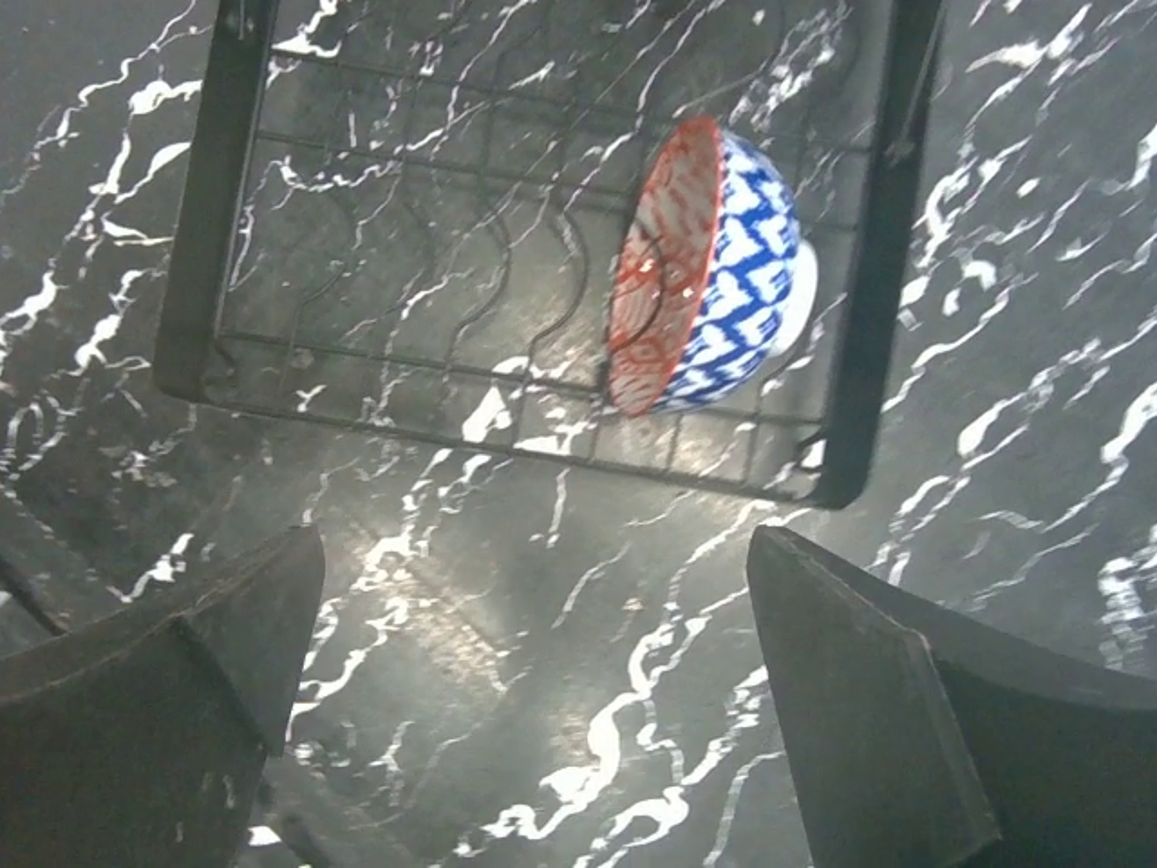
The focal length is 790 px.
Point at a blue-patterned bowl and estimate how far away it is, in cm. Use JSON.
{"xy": [700, 311], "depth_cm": 25.8}
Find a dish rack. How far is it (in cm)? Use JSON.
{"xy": [429, 136], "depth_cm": 37.2}
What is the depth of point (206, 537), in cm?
37.2
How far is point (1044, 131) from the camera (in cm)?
38.1
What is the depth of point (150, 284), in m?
0.369
